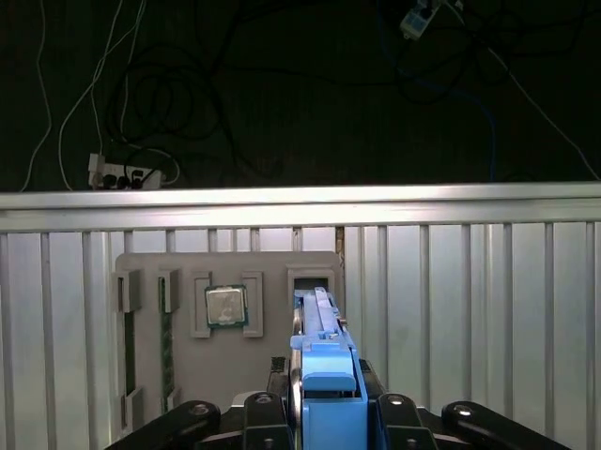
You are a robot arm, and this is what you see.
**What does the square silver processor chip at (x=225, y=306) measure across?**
I'd say 36 mm.

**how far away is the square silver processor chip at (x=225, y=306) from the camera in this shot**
Somewhere near 330 mm.

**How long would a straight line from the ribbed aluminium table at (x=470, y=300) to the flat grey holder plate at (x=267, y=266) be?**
Looks like 197 mm.

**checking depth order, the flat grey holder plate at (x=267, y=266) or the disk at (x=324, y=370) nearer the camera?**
The disk is closer.

